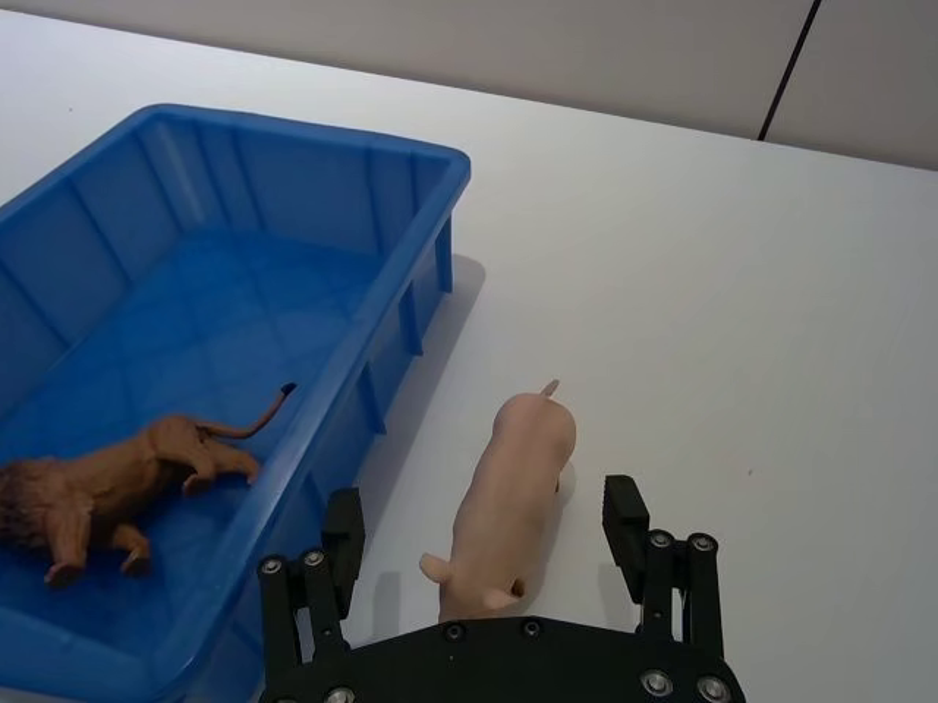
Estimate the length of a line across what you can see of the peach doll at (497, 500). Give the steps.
True size ≈ 3.1 cm
Endpoints: (469, 486), (549, 528)
Size in the image = √((549 - 469)² + (528 - 486)²) = 90 px
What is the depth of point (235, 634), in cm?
15.2
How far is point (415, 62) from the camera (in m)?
0.47
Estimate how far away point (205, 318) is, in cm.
28.9
